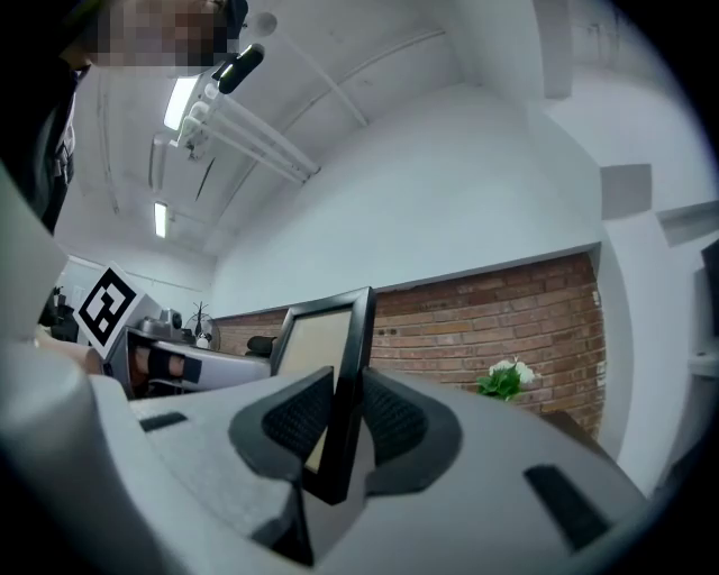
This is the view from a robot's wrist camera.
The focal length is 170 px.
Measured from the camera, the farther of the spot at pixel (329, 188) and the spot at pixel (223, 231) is the spot at pixel (223, 231).
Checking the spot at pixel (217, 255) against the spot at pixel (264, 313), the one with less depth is the spot at pixel (264, 313).
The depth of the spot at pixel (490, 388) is 41 centimetres.
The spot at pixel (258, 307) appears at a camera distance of 163 centimetres.
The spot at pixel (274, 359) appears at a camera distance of 15 centimetres.
